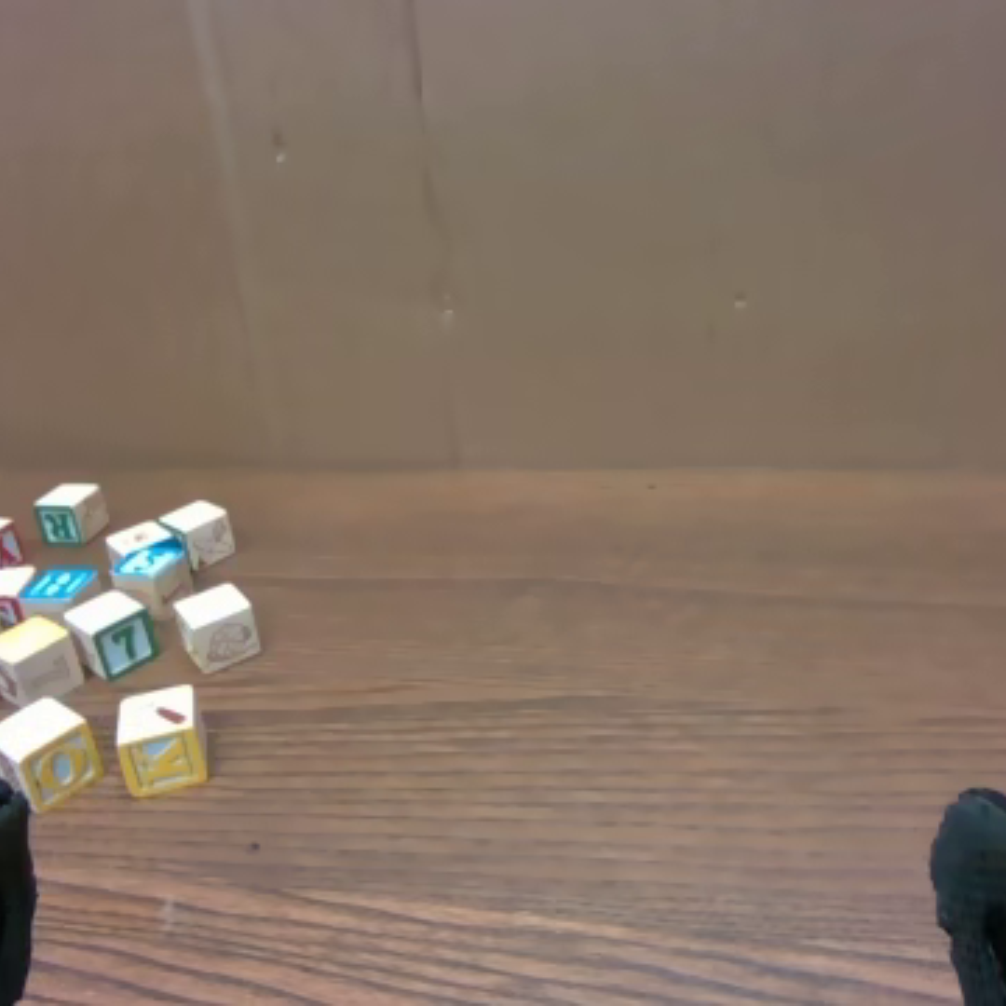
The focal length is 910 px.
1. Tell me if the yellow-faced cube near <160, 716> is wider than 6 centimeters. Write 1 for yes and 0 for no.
0
